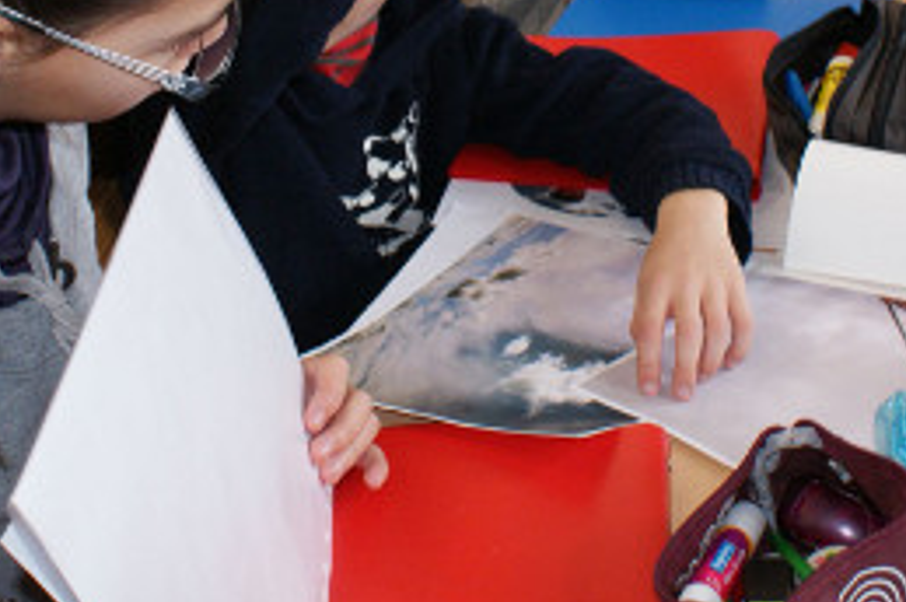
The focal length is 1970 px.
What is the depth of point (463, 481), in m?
0.831
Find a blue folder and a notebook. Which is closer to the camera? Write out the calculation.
Blue folder: at (694, 5), depth ≈ 135.8 cm
Notebook: at (680, 68), depth ≈ 119.4 cm
Comparison: 119.4 < 135.8
Closer: notebook
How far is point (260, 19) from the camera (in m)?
1.017
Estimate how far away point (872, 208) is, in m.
0.958
